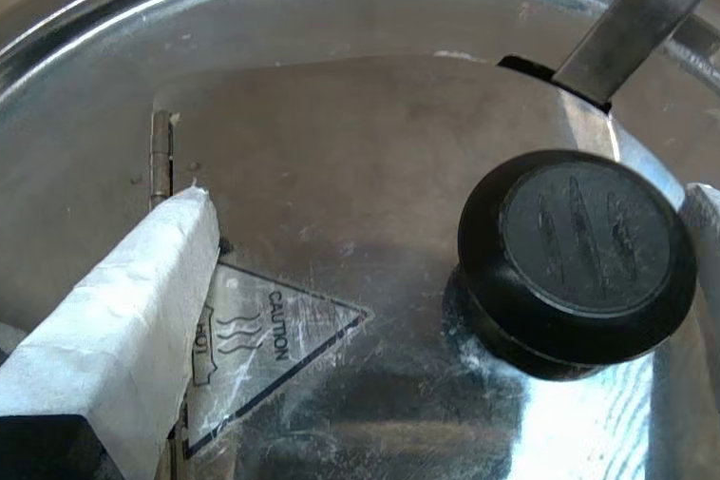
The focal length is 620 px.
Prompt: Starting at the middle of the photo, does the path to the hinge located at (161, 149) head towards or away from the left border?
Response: towards

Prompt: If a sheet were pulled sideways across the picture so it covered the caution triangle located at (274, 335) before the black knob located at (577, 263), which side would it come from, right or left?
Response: left

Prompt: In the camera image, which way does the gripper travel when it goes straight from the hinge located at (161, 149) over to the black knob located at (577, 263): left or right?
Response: right

